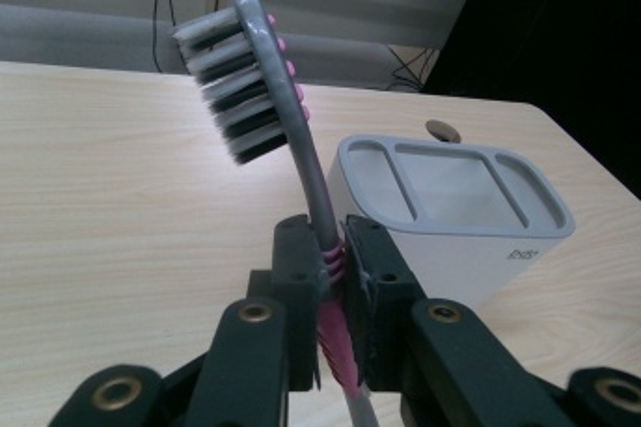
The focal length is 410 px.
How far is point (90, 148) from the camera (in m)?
0.337
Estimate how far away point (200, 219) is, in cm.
31.9
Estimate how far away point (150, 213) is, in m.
0.309
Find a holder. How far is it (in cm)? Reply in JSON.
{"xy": [453, 200], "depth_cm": 30.9}
